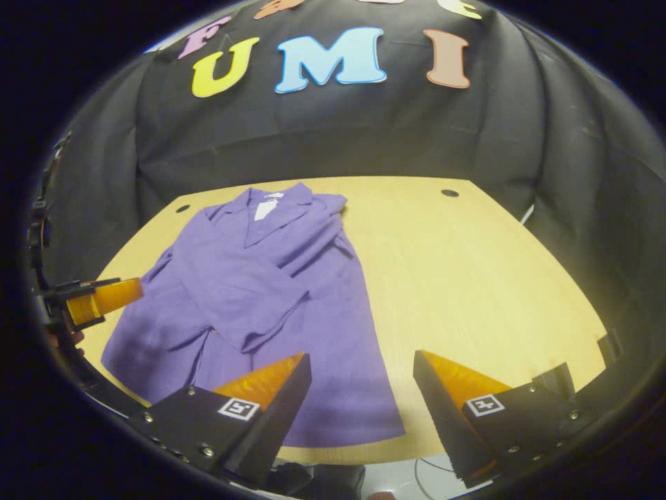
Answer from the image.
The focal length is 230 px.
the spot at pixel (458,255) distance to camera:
331 mm.
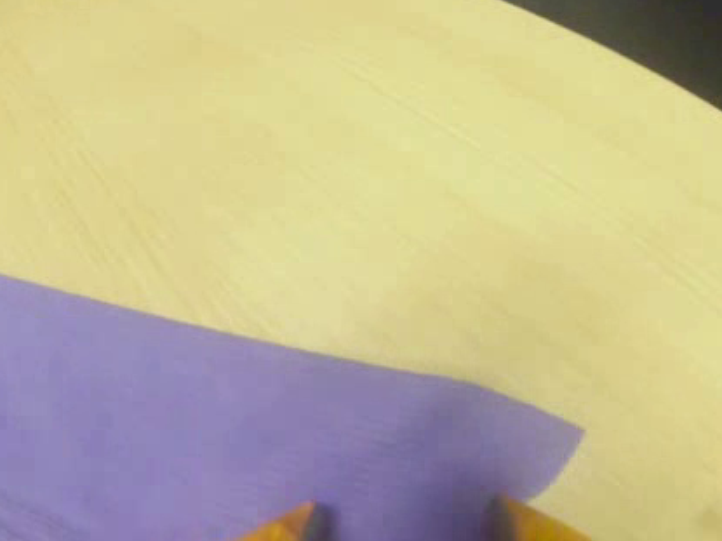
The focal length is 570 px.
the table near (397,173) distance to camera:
208 mm.
